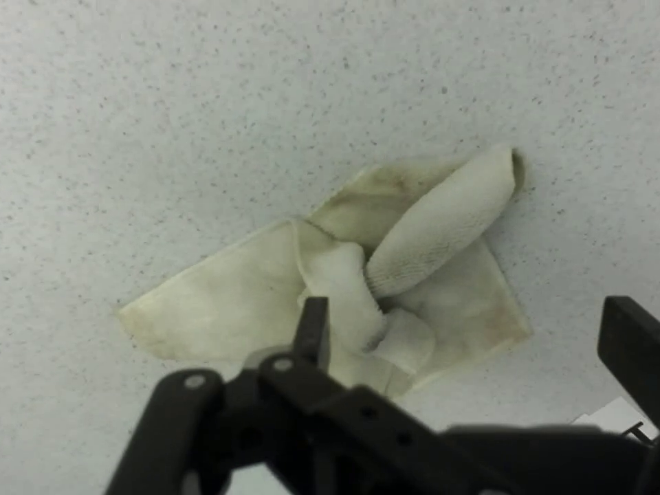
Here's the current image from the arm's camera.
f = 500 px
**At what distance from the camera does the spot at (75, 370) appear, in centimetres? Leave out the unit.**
31.8

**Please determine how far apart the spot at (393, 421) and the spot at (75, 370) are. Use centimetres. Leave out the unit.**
28.6

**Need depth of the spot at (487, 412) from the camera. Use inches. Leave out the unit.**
14.3

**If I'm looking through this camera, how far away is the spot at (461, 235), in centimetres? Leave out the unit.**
25.8

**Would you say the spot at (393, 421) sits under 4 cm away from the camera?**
no

